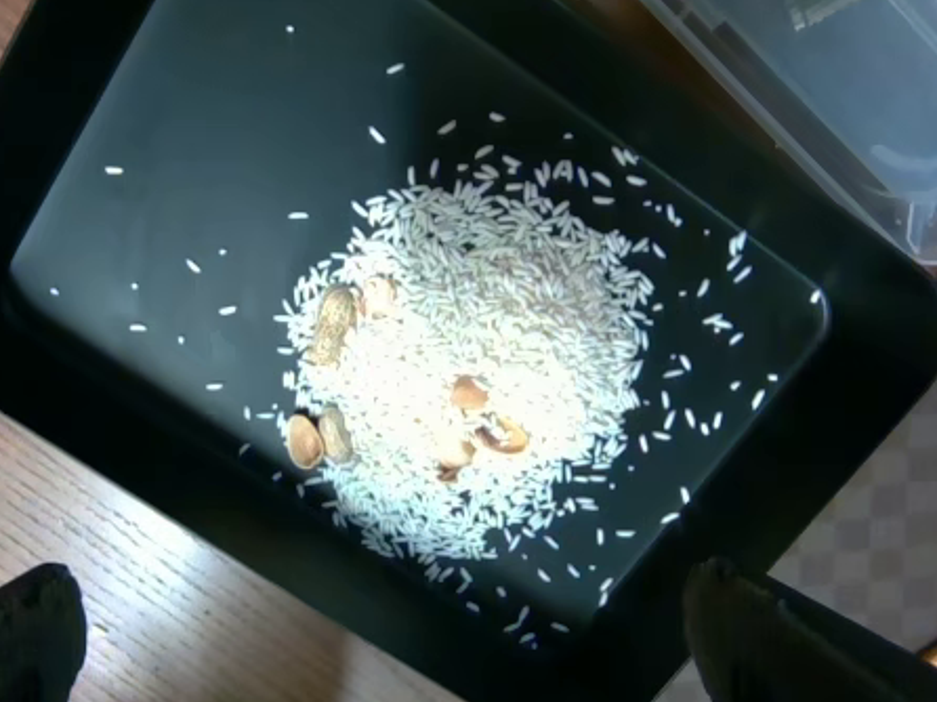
Lining my fingers up with the black tray at [240, 104] takes a sideways move of 45 millimetres to the left.
Relative to where the jaws point in the wrist view, the black tray at [240, 104] is 48 millimetres up.
The black tray at [240, 104] lies ahead of the gripper tips, along the gripper axis, by 167 millimetres.
